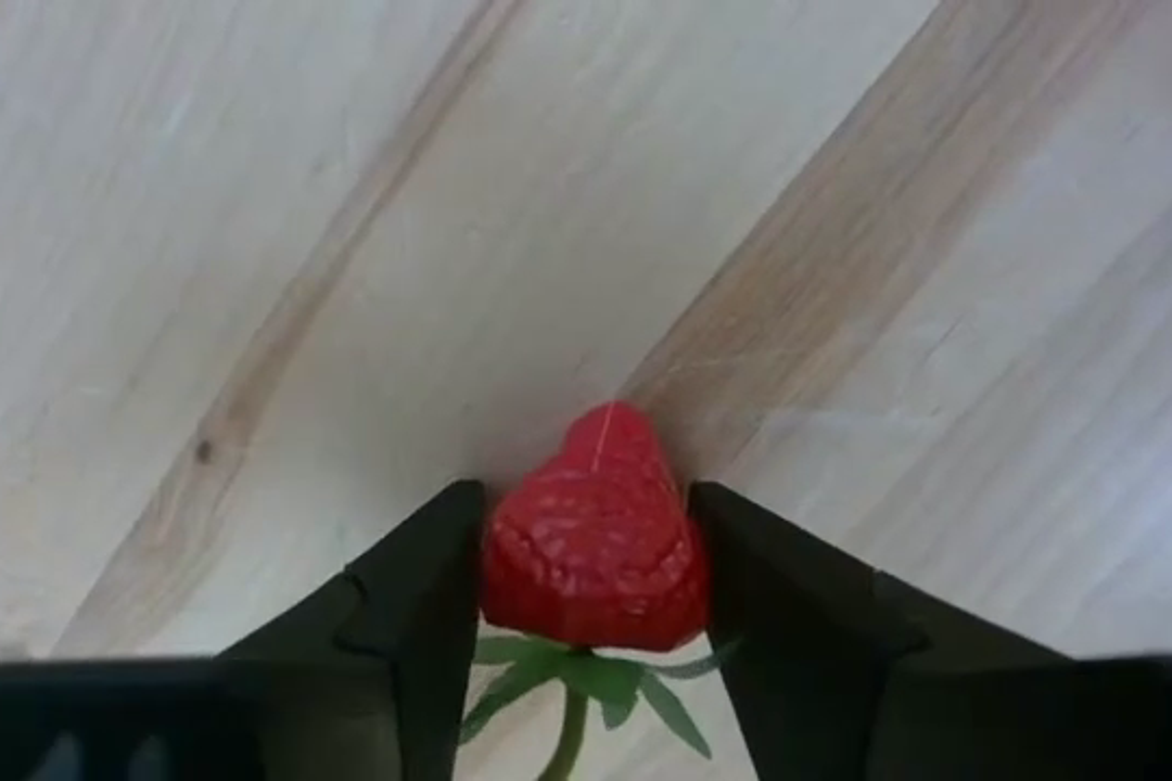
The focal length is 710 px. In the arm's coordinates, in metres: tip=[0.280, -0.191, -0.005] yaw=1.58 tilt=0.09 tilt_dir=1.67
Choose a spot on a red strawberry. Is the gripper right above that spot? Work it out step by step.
Red strawberry: pixel (593, 539)
Spot straight below the gripper: (593, 519)
Offset right in the picture ≈ -0.004 m
Offset up in the picture ≈ 0.009 m, after correcting for the viewing angle (in raw pixels, the point is below the landing spot)
Picture right, in the arm's axes = (cos(yaw), sin(yaw)) = (cos(1.58), sin(1.58)) = (-0.009, 1.000)
Picture up, in the arm's axes = (-sin(yaw), cos(yaw)) = (-1.000, -0.009)
Move = offset right × picture right + offset up × picture up = -0.004 × (-0.009, 1.000) + 0.009 × (-1.000, -0.009) = (-0.009, -0.004) m
Target = tip + move = (0.280, -0.191) + (-0.009, -0.004) = (0.271, -0.195) m
Distance to move = √((-0.009)² + (-0.004)²) = 0.010 m
Lined up (within 0.02 m)? 0.010 < 0.02, so yes
